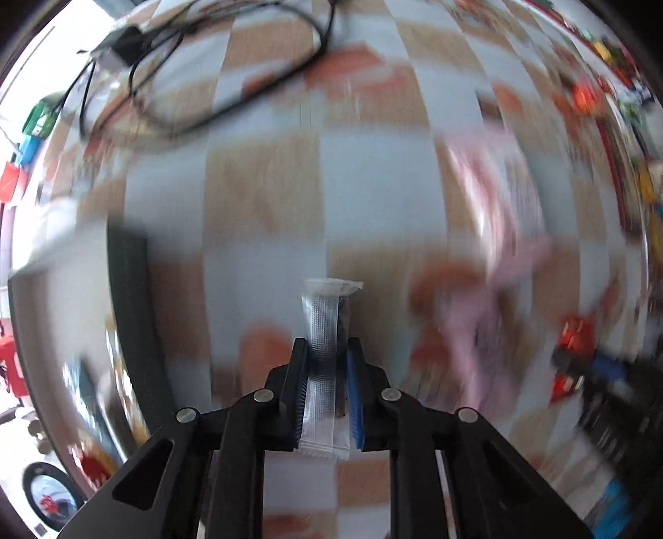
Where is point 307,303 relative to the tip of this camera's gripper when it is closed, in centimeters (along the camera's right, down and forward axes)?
(-0.8, -2.5, -1.6)

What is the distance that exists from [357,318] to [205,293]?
0.252ft

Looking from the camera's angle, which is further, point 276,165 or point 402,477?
point 276,165

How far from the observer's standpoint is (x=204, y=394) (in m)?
0.12

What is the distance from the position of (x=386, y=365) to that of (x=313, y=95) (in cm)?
14.9

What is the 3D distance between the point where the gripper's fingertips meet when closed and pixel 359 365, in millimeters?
42

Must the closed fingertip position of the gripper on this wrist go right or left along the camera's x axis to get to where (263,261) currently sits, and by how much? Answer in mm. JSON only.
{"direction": "left", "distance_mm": 29}

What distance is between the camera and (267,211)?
0.12 metres

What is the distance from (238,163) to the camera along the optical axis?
11.6 cm

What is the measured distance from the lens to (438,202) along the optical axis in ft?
0.38

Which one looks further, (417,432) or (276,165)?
(276,165)

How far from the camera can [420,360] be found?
4.71 inches

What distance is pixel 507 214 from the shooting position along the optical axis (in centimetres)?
9.9

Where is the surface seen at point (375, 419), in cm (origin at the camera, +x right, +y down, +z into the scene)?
(1.5, 4.0, 6.6)

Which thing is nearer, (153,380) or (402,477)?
(402,477)

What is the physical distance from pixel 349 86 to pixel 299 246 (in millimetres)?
98

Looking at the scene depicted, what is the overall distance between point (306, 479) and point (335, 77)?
24.3cm

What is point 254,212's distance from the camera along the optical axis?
0.12m

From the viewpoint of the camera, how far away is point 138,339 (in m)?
0.12

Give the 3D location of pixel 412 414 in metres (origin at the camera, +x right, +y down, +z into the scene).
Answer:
(0.024, 0.038, 0.063)

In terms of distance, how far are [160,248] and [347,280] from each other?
0.338ft

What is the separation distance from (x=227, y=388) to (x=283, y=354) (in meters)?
0.04

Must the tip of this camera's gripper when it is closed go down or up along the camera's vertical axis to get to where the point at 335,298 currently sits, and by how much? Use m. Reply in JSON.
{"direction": "up", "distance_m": 0.028}

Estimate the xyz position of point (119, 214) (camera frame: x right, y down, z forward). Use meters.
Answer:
(-0.131, -0.044, 0.117)

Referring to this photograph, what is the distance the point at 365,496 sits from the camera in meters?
0.12
